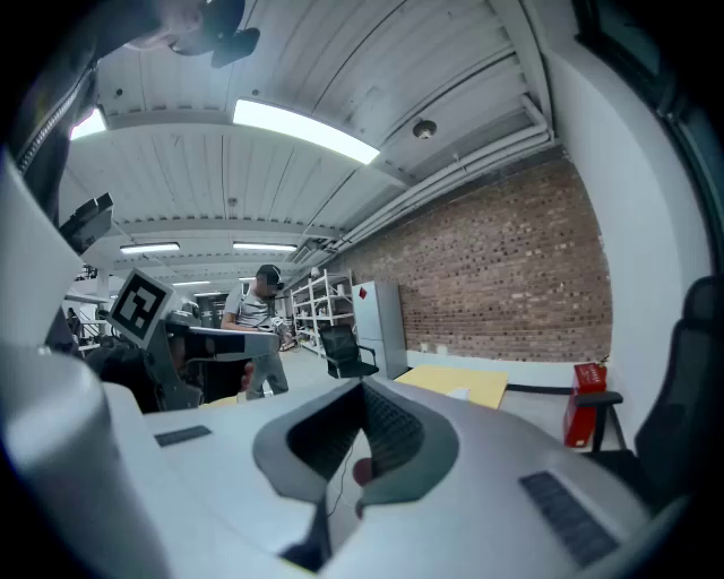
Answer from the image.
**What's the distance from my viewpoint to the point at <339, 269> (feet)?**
12.9 feet

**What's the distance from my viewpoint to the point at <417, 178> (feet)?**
6.6 feet

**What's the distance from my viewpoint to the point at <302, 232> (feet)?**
9.3 feet

